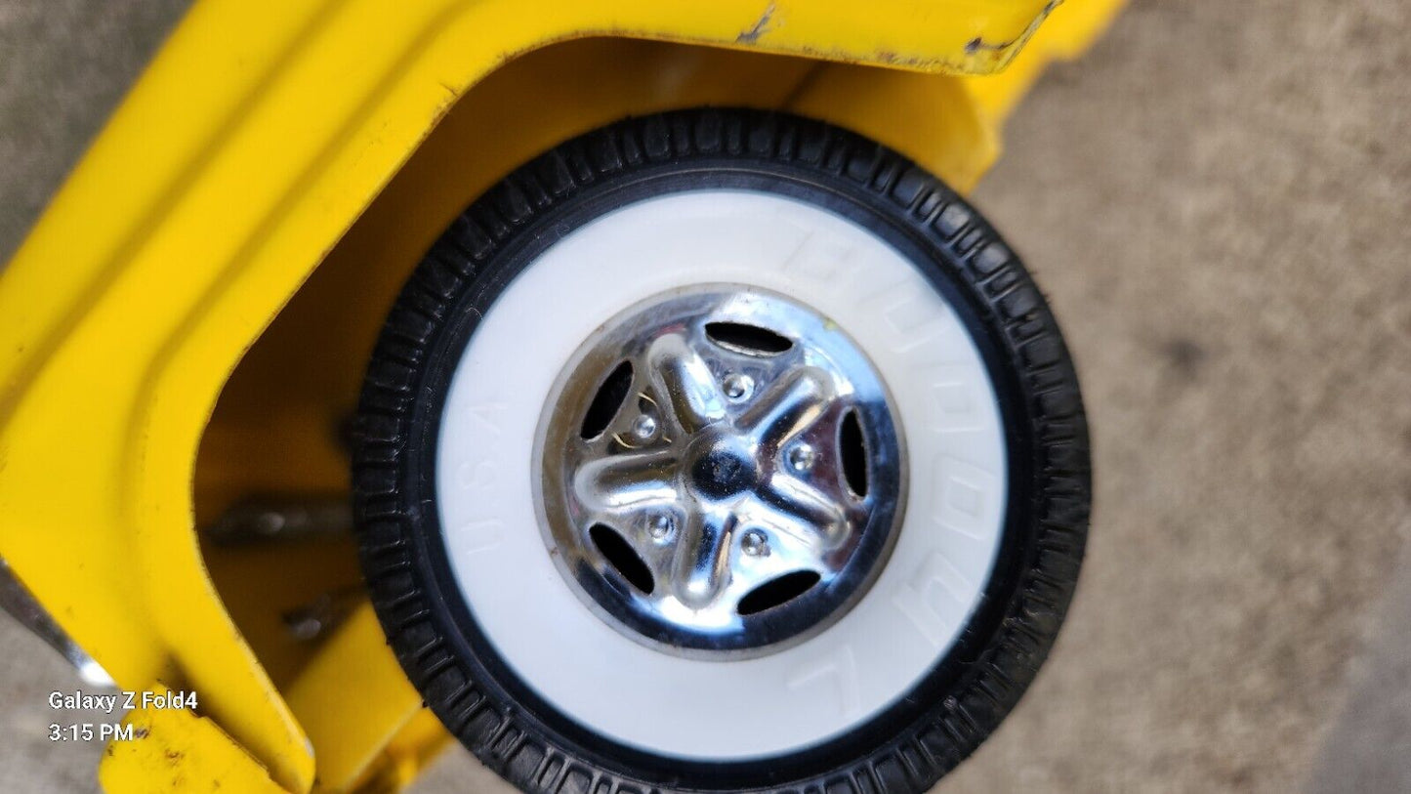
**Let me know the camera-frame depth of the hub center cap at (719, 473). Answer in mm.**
I'd estimate 88 mm.

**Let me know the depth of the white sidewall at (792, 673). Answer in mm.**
I'd estimate 87 mm.

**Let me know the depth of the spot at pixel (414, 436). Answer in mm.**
I'd estimate 85 mm.

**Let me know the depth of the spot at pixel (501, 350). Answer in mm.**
I'd estimate 85 mm.

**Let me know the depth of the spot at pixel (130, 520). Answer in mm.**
I'd estimate 80 mm.

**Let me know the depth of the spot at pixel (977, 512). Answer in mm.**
I'd estimate 85 mm.

